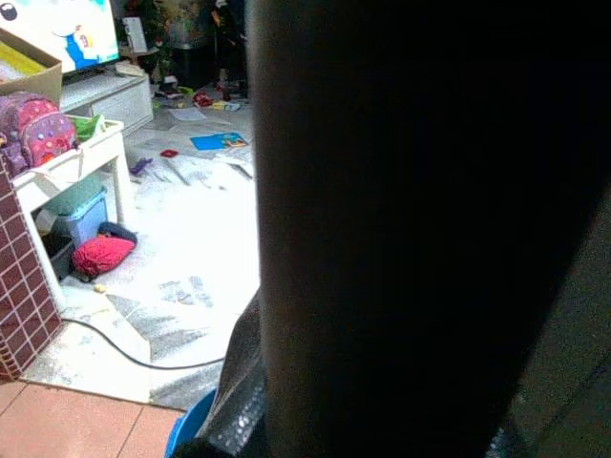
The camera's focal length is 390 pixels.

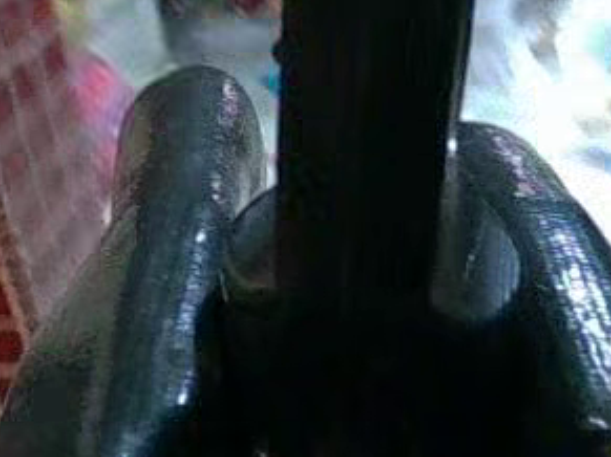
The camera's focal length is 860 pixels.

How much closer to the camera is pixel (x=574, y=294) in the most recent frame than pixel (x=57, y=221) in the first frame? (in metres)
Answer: 1.105 m
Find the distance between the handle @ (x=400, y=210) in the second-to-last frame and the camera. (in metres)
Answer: 0.059 m
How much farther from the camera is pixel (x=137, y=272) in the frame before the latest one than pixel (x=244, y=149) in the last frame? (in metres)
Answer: 1.154 m
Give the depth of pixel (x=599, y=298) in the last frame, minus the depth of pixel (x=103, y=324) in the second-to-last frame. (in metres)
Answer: -0.997 m
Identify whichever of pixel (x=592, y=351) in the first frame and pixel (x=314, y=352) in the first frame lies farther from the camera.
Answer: pixel (x=592, y=351) in the first frame
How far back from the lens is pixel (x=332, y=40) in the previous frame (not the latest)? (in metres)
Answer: 0.056 m
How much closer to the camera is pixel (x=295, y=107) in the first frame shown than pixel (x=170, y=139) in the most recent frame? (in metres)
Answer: 0.022 m
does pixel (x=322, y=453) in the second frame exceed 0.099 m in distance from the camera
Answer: nope
